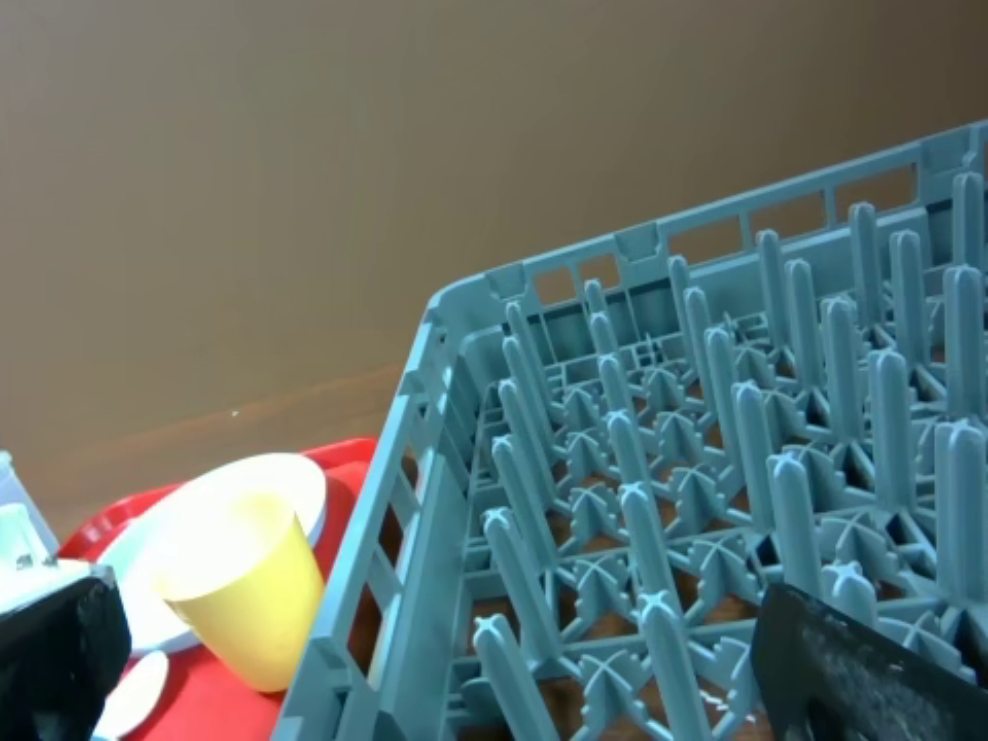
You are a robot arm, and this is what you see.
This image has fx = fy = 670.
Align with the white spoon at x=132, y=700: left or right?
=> left
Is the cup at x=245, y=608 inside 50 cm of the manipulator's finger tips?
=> Yes
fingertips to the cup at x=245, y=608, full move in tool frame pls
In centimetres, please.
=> left: 8.6 / down: 15.3 / forward: 15.7
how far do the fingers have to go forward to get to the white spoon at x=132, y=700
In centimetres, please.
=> 17.9
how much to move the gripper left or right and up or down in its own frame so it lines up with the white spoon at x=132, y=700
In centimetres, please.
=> left: 16.5 / down: 24.3
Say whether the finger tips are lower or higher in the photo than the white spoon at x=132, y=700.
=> Higher
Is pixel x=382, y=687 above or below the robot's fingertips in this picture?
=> Below
